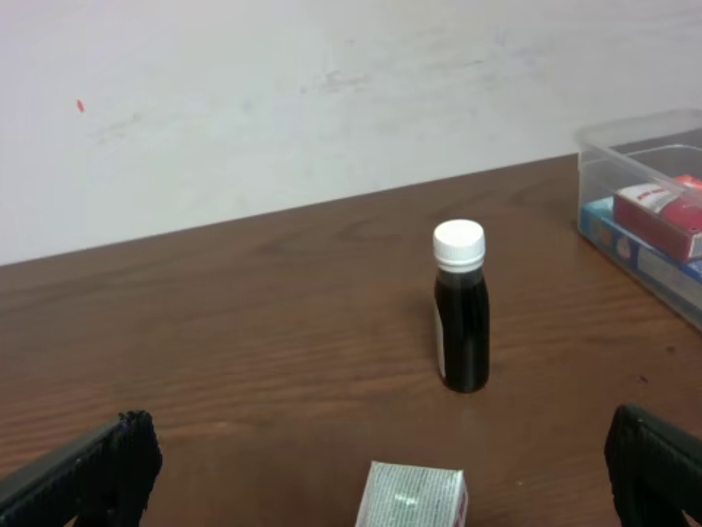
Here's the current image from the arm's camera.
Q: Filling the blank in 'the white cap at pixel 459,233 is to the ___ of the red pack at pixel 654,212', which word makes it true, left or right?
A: left
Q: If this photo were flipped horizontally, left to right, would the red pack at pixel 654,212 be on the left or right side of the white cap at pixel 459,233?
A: left
